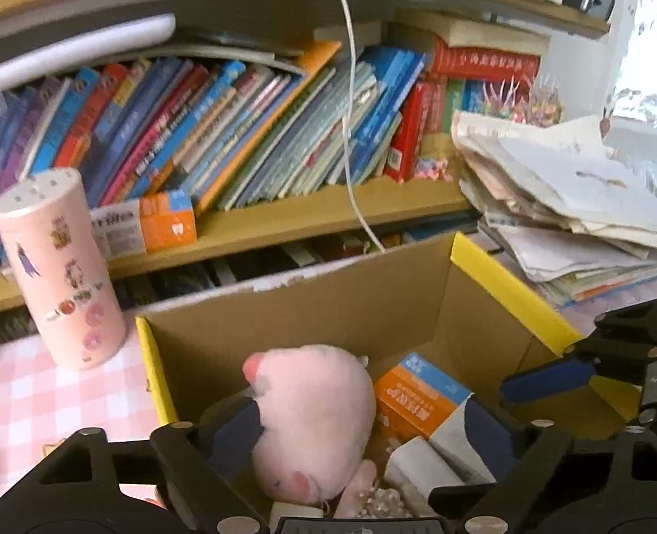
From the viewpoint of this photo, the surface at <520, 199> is 15.9 in away.
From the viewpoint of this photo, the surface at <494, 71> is 21.5 in away.
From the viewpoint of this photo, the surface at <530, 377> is 7.7 in away.
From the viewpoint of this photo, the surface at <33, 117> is 13.4 in away.
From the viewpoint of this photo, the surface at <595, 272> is 16.3 in away.
